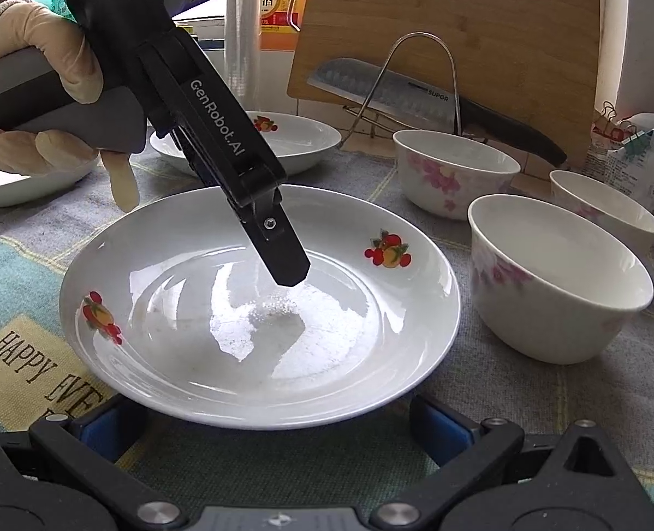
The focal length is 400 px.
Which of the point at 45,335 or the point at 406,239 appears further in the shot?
the point at 406,239

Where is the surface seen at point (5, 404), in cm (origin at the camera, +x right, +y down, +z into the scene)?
(-13.8, 5.8, 12.7)

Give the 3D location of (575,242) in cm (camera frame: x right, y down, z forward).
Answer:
(15.6, -1.8, 22.0)

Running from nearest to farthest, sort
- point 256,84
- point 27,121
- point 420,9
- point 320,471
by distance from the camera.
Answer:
point 320,471
point 27,121
point 420,9
point 256,84

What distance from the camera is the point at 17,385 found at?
0.450 feet

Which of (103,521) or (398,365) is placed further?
(398,365)

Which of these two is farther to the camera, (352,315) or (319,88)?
(319,88)

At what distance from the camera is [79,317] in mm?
134

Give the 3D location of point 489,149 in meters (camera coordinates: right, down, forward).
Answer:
(0.151, -0.108, 0.344)

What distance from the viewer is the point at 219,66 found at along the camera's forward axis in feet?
1.86

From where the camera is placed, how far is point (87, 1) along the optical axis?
13.1 centimetres

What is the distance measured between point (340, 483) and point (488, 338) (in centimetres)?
11.5

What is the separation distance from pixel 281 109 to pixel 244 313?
0.47 metres

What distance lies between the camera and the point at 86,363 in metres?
0.10

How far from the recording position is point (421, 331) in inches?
6.51

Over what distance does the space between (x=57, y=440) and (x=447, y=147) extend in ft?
1.22

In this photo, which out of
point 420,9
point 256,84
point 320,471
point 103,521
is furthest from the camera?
point 256,84

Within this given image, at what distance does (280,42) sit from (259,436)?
0.56 metres

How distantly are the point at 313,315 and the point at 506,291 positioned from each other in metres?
0.09

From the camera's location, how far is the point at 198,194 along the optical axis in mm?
238

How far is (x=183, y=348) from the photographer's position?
158 mm

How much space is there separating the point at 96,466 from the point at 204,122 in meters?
0.13

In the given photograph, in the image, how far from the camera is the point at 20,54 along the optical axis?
0.14 m
